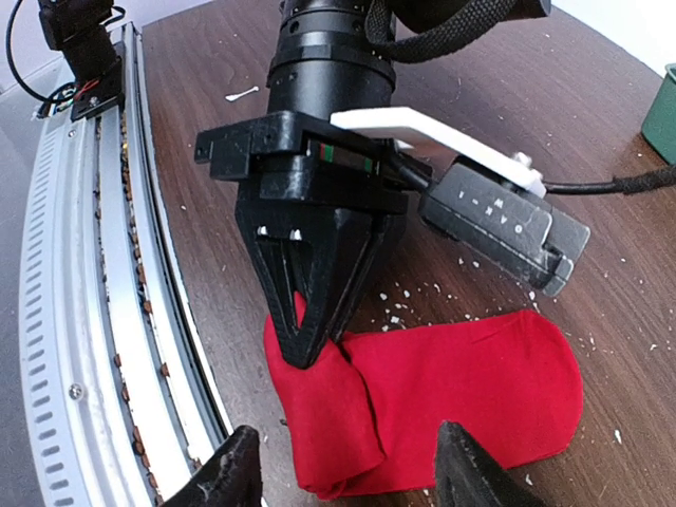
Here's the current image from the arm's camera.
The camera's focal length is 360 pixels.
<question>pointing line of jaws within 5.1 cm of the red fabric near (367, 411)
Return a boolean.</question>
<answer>true</answer>
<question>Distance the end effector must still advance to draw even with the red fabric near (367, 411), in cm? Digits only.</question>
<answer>4.7</answer>
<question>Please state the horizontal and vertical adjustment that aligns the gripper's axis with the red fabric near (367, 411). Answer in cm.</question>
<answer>right: 0.9, then down: 3.9</answer>
